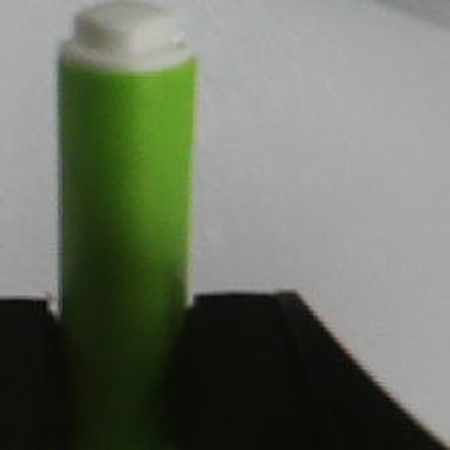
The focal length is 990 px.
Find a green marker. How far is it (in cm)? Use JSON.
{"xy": [127, 73], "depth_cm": 9.5}
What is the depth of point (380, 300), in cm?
30.8
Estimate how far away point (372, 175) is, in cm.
32.5
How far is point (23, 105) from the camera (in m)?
0.343
